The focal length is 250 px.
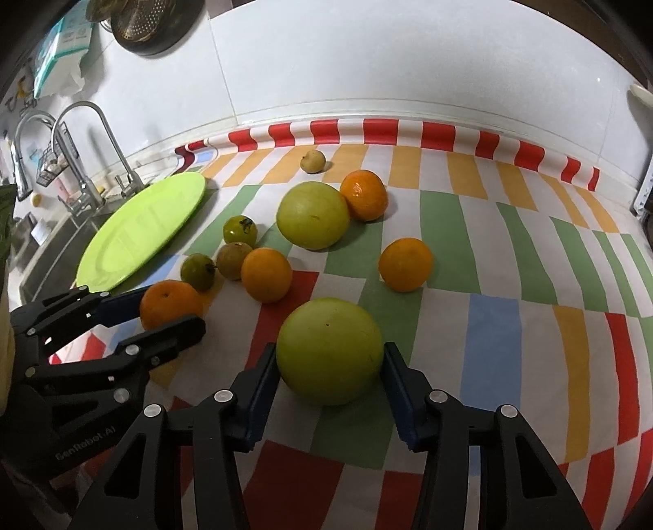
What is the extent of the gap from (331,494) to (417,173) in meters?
0.280

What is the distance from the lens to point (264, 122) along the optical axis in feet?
1.031

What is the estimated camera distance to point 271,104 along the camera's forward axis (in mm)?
297

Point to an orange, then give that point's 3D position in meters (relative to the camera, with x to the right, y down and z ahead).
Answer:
(364,195), at (0.025, -0.062, 0.174)

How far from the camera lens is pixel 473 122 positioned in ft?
0.788

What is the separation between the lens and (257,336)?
0.147 meters

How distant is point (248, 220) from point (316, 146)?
0.633ft

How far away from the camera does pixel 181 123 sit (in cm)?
33.6

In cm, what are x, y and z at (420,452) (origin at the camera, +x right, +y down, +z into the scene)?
(4.3, 8.2, 9.4)

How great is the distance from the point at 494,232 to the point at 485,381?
12.7 centimetres

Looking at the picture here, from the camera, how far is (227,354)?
14.1 centimetres

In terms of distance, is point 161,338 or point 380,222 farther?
point 380,222

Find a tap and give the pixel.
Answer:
[114,141]

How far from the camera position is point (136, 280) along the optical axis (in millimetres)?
195

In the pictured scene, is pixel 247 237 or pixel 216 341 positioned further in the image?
pixel 247 237

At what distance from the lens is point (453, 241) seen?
174 millimetres

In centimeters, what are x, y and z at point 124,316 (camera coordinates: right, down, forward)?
(-13.2, 2.3, 12.1)

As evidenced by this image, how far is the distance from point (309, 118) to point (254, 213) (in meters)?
0.175

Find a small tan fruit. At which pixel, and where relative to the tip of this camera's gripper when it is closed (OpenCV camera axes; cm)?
(313, 160), offset (-1.9, -16.4, 11.7)

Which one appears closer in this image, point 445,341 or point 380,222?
point 445,341
